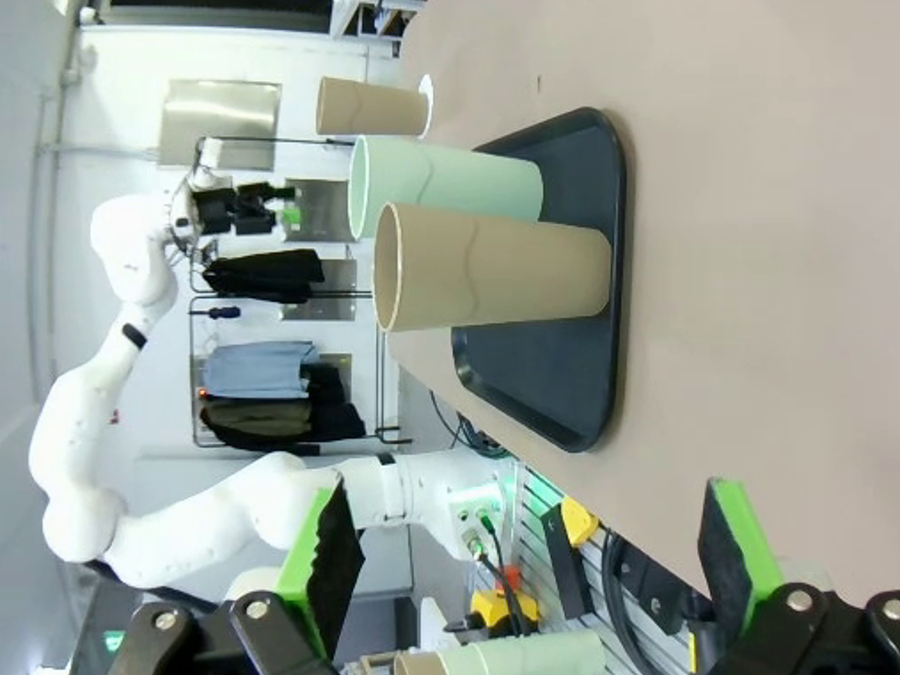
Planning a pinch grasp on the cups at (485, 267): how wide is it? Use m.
0.071 m
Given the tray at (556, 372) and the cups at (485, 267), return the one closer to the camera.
the cups
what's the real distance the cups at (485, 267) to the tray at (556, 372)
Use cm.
15.6 cm
